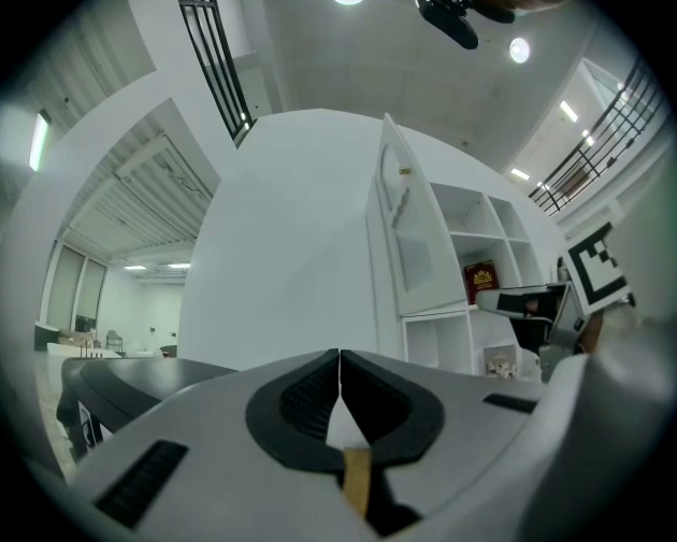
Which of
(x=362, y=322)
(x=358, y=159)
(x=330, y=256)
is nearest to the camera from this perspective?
(x=362, y=322)

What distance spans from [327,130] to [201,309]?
1892 mm

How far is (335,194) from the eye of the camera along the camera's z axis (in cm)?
102.4

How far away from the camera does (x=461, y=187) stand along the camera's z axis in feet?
2.391

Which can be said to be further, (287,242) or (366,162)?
(366,162)

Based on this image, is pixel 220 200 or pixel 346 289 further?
pixel 220 200

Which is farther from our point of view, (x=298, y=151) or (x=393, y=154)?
(x=298, y=151)

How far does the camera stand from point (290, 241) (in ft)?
2.939

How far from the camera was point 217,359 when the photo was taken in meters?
0.667

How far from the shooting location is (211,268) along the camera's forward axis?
2.752ft

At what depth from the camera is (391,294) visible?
554 millimetres

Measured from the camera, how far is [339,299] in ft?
2.590

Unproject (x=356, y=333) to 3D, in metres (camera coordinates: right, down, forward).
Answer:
(0.083, 0.297, 0.735)

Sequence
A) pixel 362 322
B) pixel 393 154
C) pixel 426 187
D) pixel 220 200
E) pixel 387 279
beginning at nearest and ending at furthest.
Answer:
pixel 426 187 → pixel 393 154 → pixel 387 279 → pixel 362 322 → pixel 220 200

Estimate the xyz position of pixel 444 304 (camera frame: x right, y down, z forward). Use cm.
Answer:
(19.4, 6.2, 26.4)

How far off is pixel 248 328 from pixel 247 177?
114.1 cm

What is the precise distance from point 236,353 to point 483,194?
163.6 centimetres

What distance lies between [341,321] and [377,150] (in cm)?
144.5

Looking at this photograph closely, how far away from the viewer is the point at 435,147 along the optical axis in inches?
51.97

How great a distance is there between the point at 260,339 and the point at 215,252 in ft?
2.039

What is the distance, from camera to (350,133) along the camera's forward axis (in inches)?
52.51

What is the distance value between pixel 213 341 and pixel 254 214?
80.2 centimetres

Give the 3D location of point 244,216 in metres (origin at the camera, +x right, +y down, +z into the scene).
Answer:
(-0.626, -0.362, 0.964)
